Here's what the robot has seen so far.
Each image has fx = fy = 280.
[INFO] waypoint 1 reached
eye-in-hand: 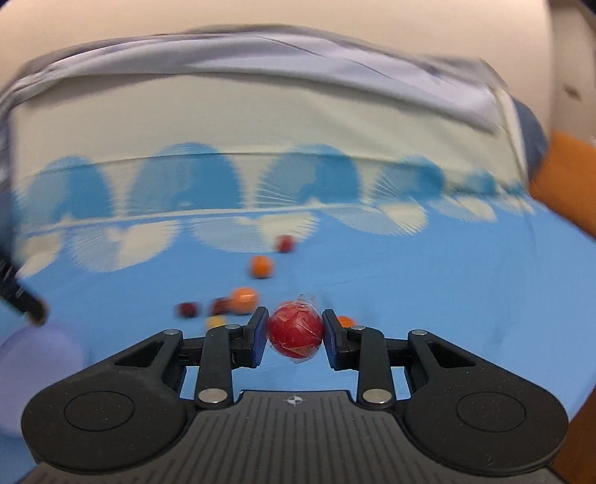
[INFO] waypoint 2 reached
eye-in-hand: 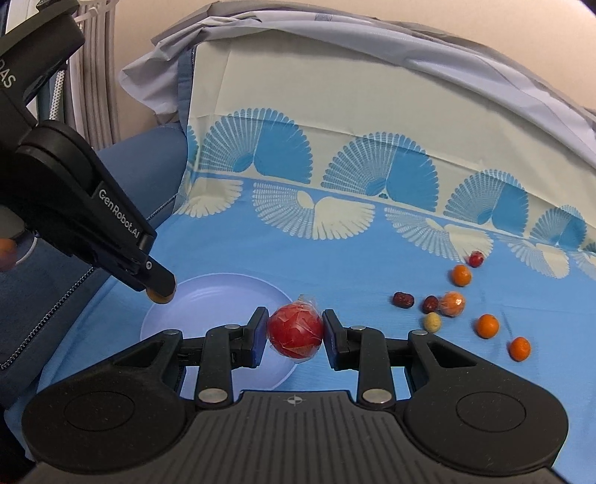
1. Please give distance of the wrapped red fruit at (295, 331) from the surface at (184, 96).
They're about 680mm apart.
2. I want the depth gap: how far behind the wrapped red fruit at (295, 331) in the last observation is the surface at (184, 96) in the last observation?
Approximately 455mm.
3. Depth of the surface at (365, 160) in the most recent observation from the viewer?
It's roughly 585mm from the lens.
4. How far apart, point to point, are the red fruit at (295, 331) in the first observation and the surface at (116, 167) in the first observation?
Roughly 591mm in a straight line.
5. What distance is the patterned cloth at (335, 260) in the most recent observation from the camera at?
471mm from the camera.
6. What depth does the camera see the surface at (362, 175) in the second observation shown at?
It's about 598mm away.
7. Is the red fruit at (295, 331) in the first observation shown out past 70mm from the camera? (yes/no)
Yes
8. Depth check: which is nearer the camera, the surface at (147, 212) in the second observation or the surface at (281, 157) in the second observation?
Looks like the surface at (147, 212) in the second observation.
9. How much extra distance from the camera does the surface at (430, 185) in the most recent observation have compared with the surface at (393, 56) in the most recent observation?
By about 115mm.
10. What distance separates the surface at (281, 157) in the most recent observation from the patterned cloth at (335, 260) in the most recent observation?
Just about 278mm.
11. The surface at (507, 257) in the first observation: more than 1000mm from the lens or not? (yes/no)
No
